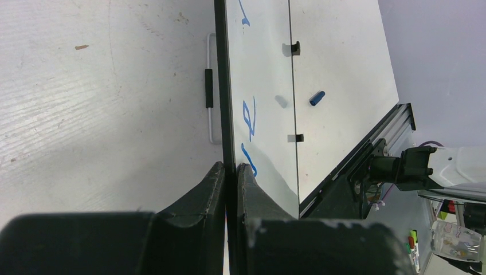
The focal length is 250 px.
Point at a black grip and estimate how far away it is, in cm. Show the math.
Position in the image: (208, 71)
Opposite edges: (208, 68), (209, 107)
Size in pixels = √((209 - 208)² + (107 - 68)²) = 39 px
True size ≈ 5.3 cm
Distance from the camera = focal length × true size / size in pixels = 250 × 5.3 / 39 = 34.0 cm
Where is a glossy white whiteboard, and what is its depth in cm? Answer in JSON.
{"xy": [257, 18], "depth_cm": 19.0}
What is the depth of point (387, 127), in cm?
67.2
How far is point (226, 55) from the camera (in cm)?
13.5
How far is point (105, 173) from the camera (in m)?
0.261
